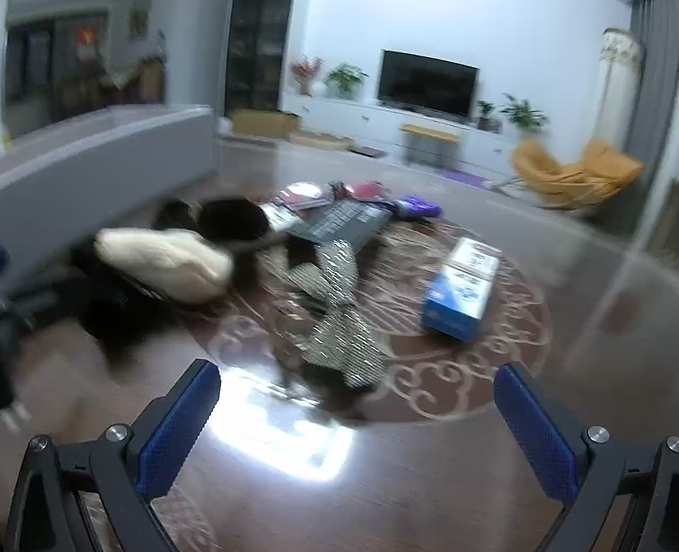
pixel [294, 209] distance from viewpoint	33 cm.
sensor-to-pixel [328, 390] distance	18 cm.
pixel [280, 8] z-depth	253 cm.
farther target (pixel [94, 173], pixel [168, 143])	Pixel [168, 143].
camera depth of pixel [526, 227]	43 cm.
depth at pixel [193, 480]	13 cm.
